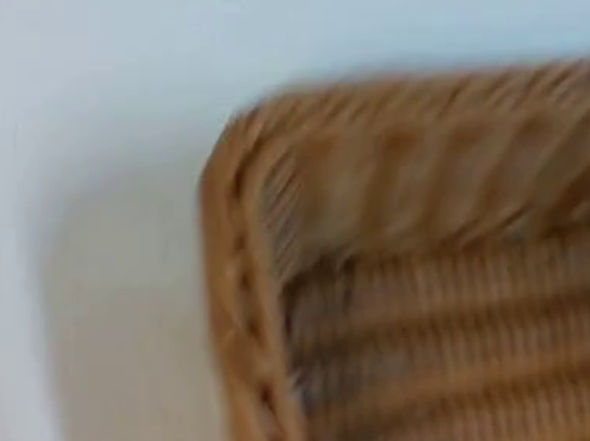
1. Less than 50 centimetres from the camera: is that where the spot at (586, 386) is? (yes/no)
Yes.
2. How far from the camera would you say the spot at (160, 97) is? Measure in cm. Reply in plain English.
Looks like 31.1 centimetres.
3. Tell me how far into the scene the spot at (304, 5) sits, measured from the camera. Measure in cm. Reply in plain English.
That's 34.4 centimetres.
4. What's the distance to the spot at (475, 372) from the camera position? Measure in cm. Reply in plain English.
It's roughly 31.4 centimetres from the lens.
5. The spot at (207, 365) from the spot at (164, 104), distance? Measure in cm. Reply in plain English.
Straight line: 8.7 centimetres.
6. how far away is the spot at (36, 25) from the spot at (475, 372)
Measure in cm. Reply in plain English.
Around 18.1 centimetres.
